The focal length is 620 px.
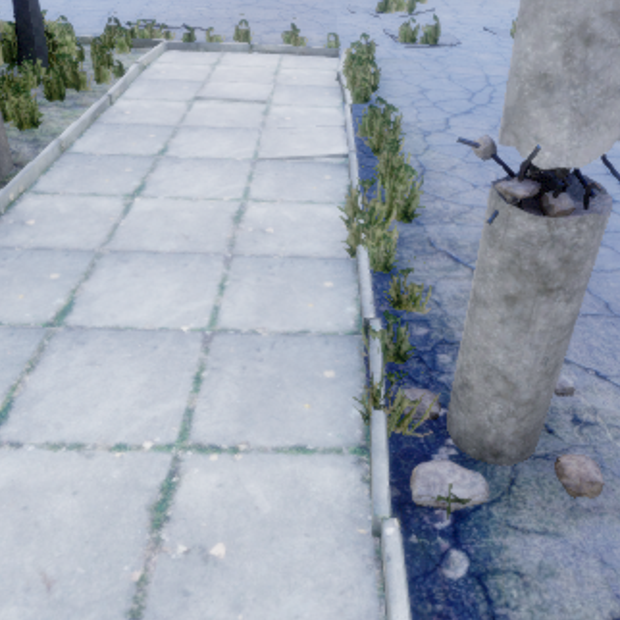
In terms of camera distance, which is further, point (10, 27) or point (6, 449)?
point (10, 27)

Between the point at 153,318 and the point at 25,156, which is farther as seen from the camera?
the point at 25,156

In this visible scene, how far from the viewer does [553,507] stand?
2994 mm

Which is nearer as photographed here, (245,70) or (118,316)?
(118,316)

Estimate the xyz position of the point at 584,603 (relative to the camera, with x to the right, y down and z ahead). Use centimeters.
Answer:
(115, 122, 261)

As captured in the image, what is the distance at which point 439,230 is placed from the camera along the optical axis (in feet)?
17.4

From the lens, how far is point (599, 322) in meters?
4.25

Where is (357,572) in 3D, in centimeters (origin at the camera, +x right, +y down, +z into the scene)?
(21, 112, 271)

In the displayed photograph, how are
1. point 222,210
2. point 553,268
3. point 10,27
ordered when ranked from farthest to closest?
point 10,27 → point 222,210 → point 553,268

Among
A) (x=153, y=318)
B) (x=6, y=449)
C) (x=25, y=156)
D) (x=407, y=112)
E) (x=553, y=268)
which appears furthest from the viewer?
(x=407, y=112)

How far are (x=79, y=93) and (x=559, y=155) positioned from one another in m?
7.56

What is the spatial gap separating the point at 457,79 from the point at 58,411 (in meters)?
8.26

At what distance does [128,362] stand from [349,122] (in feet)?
14.9

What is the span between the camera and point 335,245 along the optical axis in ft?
16.6

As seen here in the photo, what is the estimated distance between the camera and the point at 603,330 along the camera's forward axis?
4170 millimetres

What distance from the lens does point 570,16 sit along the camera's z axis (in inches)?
84.3

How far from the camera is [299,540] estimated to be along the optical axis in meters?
2.84

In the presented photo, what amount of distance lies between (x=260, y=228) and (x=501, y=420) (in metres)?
2.90

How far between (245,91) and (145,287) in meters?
4.96

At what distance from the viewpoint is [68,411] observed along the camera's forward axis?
11.4 feet

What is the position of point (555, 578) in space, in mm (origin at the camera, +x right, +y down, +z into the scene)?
(1070, 1157, 2698)

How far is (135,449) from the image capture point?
128 inches

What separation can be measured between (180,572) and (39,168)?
15.1 feet
